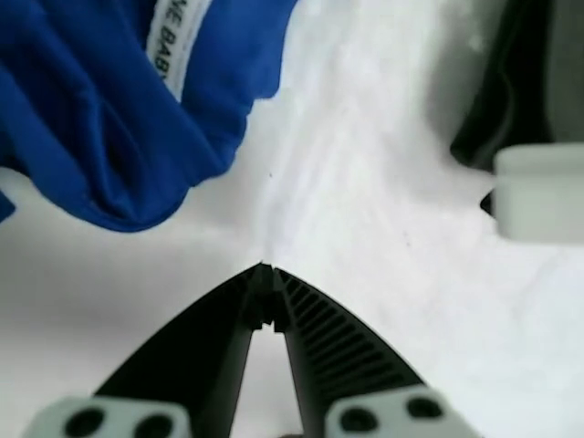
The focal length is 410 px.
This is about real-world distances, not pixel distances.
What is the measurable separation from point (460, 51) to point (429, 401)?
0.085 metres

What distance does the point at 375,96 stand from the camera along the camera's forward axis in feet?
0.371

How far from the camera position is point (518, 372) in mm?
183

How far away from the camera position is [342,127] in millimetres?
117

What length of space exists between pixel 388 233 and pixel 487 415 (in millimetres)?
126

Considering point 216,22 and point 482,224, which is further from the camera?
point 482,224

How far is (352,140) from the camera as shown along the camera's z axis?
0.393ft

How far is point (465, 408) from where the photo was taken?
0.643 ft

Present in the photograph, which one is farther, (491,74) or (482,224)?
(482,224)

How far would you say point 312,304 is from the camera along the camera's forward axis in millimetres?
111

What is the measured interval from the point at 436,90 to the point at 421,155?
0.063 ft

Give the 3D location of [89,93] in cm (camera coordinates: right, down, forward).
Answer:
(-4.1, -2.6, 8.4)

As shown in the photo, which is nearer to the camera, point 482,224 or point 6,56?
point 6,56

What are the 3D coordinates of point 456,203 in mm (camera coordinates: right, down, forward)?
(53, -5, 133)

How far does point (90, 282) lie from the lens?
14.4cm

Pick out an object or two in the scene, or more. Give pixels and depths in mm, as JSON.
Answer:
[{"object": "blue shirt", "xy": [101, 109], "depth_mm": 88}]

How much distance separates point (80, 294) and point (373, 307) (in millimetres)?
107

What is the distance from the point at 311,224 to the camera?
0.135 m
